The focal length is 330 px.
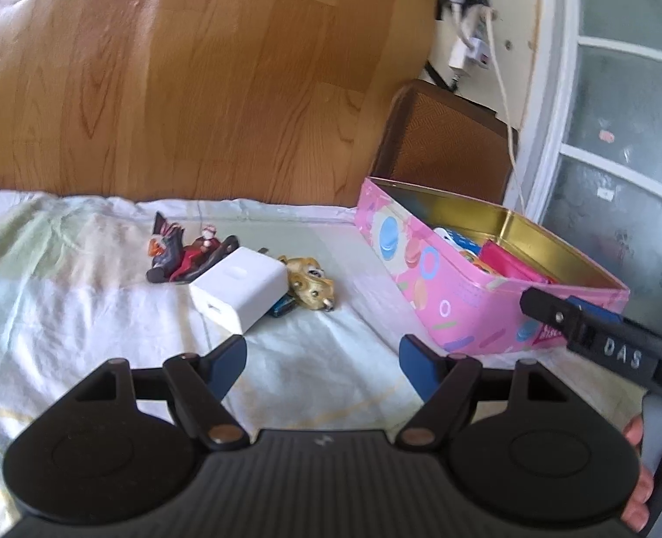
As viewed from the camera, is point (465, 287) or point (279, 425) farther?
point (465, 287)

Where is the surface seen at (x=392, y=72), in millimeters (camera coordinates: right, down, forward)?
(100, -312, 442)

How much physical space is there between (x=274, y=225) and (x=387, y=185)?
19.3 cm

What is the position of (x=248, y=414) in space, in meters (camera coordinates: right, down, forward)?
(-0.041, 0.074, 0.149)

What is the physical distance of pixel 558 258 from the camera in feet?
1.389

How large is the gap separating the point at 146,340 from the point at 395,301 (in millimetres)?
208

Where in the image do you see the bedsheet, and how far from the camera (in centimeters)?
(90, 289), 19.7 centimeters

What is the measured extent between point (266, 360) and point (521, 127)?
0.756 meters

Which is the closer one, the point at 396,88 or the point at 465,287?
the point at 465,287

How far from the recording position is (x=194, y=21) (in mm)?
298

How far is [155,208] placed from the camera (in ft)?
1.230

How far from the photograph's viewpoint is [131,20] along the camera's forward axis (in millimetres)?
262

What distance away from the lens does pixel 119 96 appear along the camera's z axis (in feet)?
1.018

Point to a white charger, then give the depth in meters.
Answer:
(238,292), 0.200 meters

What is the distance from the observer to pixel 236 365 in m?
0.123

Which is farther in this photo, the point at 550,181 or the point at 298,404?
the point at 550,181

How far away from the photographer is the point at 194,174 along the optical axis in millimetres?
419

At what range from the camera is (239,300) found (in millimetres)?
195

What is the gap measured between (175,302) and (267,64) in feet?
1.112
